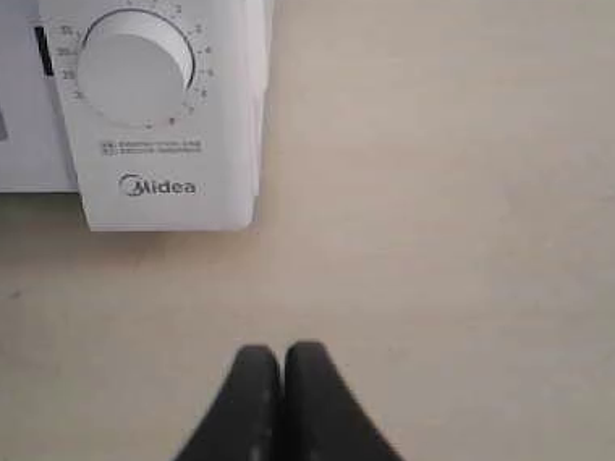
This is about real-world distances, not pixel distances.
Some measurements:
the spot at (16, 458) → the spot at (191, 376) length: 75 mm
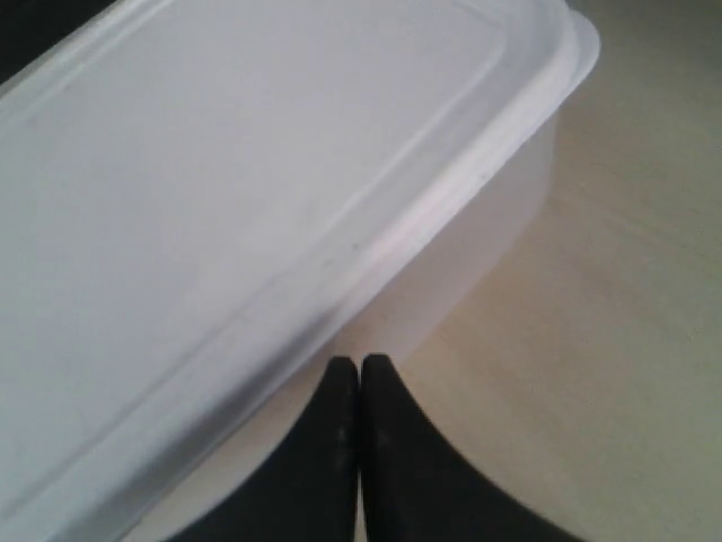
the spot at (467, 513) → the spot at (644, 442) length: 95 mm
